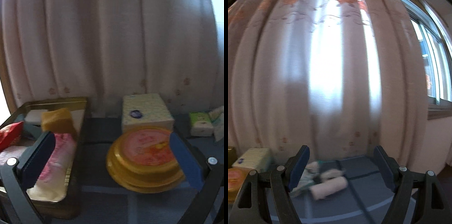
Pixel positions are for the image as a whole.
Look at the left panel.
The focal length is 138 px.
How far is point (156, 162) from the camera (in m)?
0.137
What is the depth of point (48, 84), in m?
0.327
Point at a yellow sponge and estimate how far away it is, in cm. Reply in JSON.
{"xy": [58, 120], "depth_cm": 21.7}
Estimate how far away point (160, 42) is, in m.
0.276
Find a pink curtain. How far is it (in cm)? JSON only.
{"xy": [116, 29], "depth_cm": 26.4}
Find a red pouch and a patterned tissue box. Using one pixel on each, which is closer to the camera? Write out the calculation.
Red pouch: pixel (7, 134), depth: about 19.2 cm
Patterned tissue box: pixel (146, 112), depth: about 24.8 cm
Depths: 19.2 < 24.8
Closer: red pouch
